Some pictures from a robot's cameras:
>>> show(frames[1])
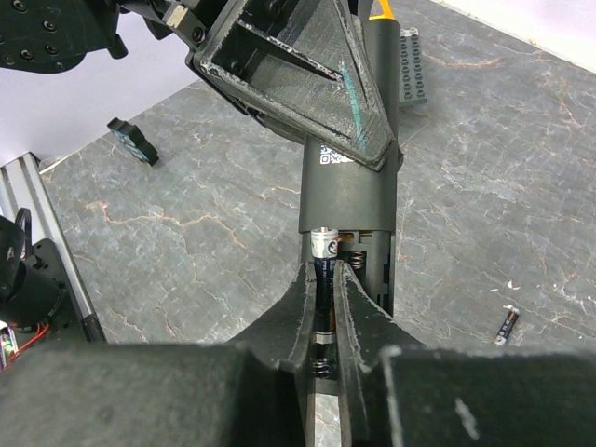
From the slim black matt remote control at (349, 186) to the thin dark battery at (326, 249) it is 2.7cm.
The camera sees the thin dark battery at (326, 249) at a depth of 14.2cm.
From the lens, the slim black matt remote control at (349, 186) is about 15.2cm away.
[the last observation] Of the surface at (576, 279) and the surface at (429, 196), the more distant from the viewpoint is the surface at (429, 196).
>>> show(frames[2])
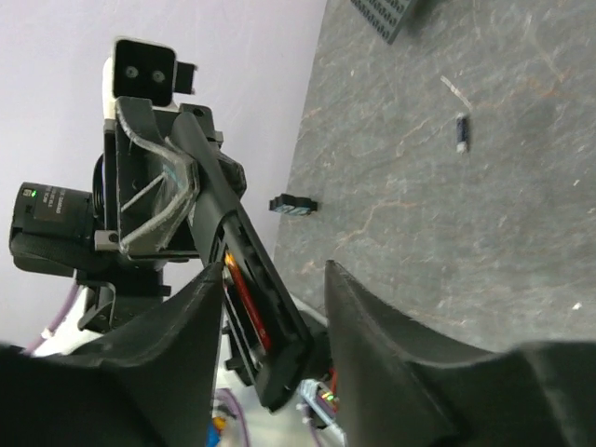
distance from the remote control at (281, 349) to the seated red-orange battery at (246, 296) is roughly 2.4cm
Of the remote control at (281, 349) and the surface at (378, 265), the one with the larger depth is the surface at (378, 265).
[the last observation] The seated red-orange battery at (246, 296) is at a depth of 13.4cm.
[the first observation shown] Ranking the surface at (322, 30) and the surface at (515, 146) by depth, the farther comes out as the surface at (515, 146).
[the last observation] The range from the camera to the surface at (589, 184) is 32.0cm.
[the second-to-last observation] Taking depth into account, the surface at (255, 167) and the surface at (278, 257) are 15.0cm apart.
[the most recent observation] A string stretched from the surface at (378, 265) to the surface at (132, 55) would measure 36.9cm.
